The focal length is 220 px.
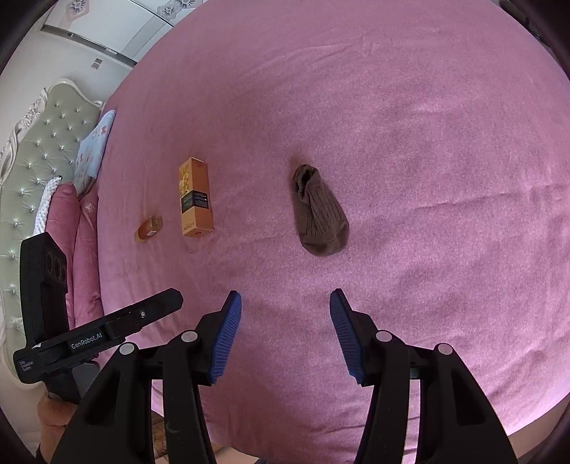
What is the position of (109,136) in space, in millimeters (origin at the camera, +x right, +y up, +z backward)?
(-911, 537, -775)

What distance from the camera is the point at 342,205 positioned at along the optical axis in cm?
22.8

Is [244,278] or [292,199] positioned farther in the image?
[244,278]

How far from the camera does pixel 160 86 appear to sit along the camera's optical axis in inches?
20.51

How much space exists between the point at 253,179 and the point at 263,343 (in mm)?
217

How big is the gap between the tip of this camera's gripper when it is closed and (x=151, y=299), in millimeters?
107

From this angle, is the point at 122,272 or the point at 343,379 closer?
the point at 343,379

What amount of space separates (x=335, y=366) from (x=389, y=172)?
0.724 ft

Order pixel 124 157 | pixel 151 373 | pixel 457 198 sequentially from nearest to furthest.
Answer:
pixel 151 373 → pixel 457 198 → pixel 124 157

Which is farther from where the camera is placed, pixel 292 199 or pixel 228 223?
pixel 228 223

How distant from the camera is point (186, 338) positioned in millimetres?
78

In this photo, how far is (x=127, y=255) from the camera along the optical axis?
48.6cm

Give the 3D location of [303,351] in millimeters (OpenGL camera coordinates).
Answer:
(23, -130, -233)

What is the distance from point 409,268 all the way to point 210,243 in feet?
0.879

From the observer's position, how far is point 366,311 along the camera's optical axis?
20.7 centimetres

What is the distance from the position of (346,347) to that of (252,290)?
197 mm

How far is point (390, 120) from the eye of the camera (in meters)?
0.205

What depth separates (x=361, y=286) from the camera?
0.696 feet

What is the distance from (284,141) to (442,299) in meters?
0.264

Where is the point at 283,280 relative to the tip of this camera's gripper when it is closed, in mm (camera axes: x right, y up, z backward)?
(-2, -11, -126)

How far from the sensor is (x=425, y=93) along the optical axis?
0.593ft

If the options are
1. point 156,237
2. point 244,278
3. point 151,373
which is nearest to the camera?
point 151,373

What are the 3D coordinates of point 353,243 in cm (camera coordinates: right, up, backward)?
(7.3, -0.3, -22.0)

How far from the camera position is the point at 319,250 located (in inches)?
9.24

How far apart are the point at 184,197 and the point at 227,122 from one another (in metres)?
0.148

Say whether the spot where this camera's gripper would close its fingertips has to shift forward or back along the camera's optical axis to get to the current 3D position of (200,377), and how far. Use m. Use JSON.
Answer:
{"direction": "back", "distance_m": 0.064}

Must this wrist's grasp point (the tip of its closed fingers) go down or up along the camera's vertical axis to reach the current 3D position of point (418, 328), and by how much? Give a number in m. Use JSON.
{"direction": "down", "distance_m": 0.052}
